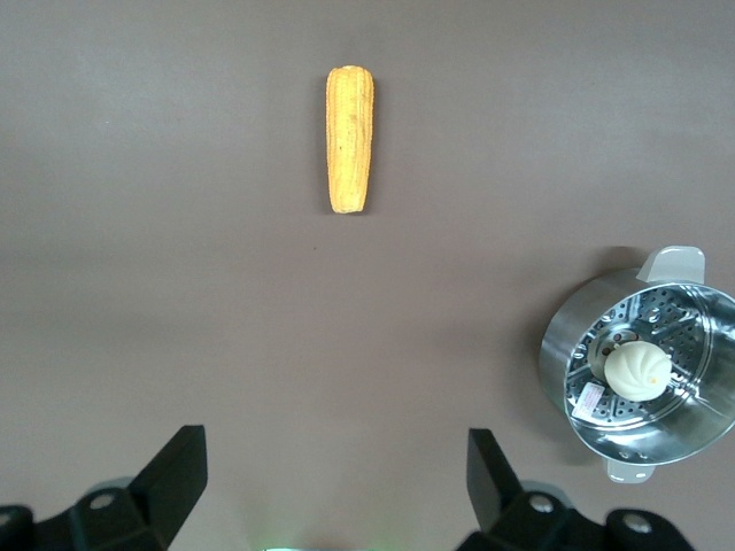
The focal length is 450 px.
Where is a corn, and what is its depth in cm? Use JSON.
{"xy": [350, 88], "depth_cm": 46.5}
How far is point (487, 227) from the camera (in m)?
0.553
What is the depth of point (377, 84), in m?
0.507
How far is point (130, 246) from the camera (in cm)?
54.3
